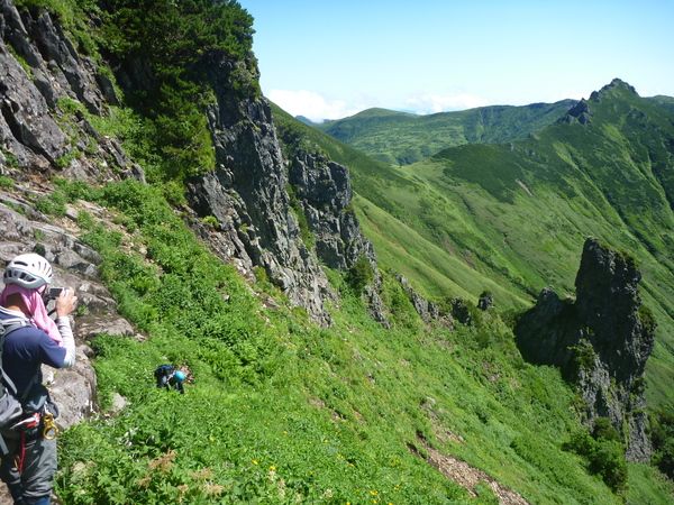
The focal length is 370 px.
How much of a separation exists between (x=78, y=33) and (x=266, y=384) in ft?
77.4

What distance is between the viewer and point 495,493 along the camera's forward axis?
63.3ft

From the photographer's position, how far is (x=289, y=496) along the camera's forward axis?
22.7 ft

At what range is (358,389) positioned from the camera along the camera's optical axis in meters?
19.0

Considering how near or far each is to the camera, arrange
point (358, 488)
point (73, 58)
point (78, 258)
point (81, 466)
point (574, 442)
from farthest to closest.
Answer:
point (574, 442), point (73, 58), point (78, 258), point (358, 488), point (81, 466)

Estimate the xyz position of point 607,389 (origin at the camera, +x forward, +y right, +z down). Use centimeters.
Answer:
(6022, 4353, 2217)

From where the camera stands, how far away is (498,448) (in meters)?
28.4

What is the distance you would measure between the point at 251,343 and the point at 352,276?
3171 centimetres

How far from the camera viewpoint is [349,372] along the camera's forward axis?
20609 millimetres

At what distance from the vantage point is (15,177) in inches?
559

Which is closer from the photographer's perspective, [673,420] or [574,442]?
[574,442]

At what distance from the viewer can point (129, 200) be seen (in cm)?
1781

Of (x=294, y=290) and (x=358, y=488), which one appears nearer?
(x=358, y=488)

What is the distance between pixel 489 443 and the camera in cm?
2770

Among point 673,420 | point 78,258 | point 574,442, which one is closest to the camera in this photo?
point 78,258

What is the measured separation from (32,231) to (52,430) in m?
8.77

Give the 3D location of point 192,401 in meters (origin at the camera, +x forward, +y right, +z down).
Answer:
(8.95, -3.46, 3.57)

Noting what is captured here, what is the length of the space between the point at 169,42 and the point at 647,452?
9096 cm

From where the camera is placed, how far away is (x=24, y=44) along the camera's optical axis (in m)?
17.8

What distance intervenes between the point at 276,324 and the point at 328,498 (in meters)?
11.0

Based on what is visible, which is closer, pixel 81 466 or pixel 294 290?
pixel 81 466

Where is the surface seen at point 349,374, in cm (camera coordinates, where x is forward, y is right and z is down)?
(2030, 70, 662)

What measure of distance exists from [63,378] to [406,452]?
13.5 metres
